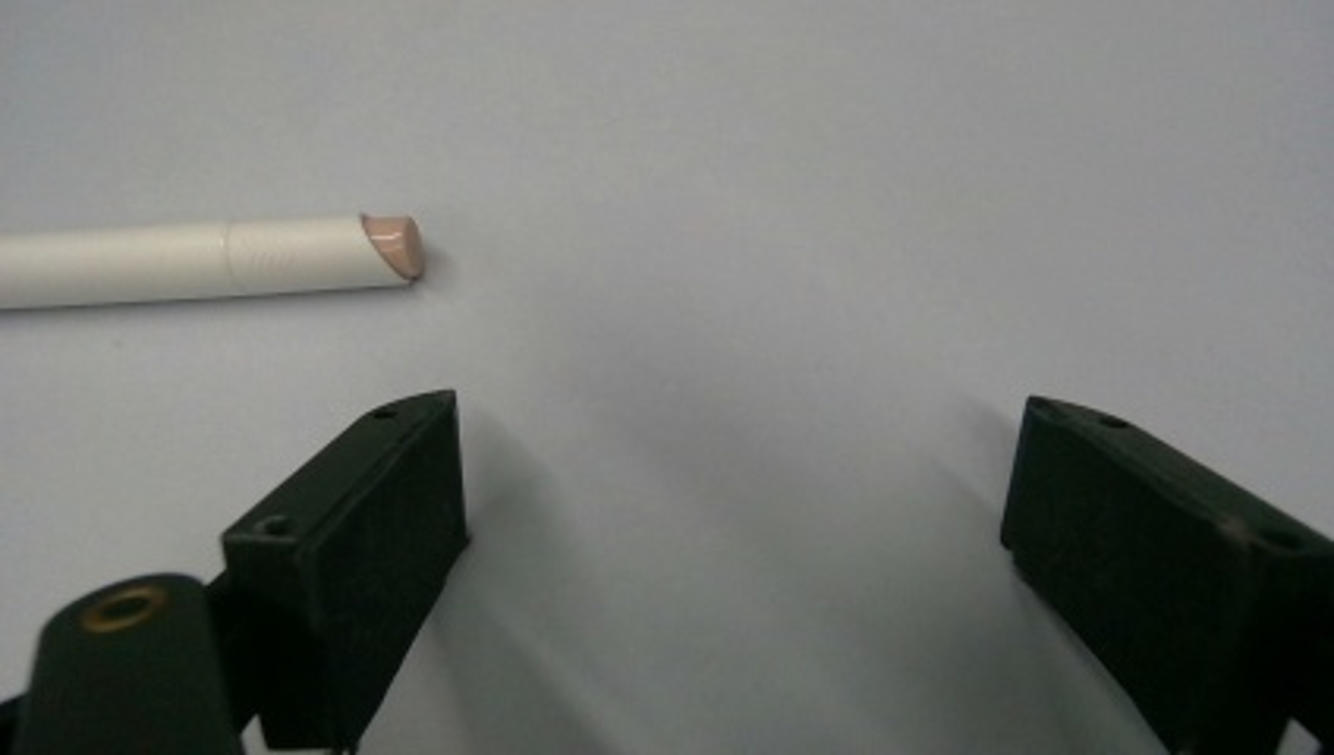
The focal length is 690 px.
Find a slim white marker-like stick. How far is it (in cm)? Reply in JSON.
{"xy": [206, 259], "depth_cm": 11.1}
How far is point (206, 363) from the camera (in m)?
0.11
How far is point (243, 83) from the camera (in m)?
0.15
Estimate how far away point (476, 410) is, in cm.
11.0
